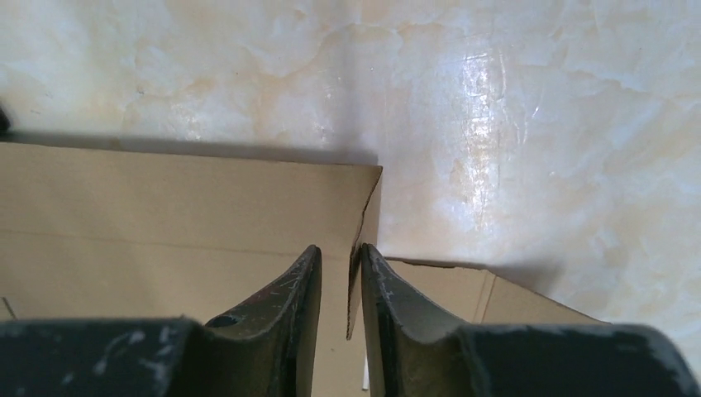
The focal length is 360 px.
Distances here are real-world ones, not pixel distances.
Operator: How far are the point at (450, 69) and the point at (193, 88) from each other? Reply in plain English.
Robot: The distance of the point at (450, 69) from the point at (193, 88) is about 12.1 centimetres.
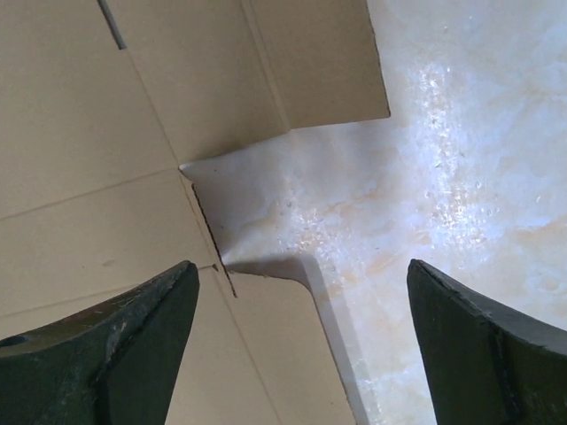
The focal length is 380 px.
Operator: How far are the point at (221, 67) and the point at (367, 190) from each other? Reply in plain English.
Robot: The distance of the point at (221, 67) from the point at (367, 190) is about 9.4 centimetres.
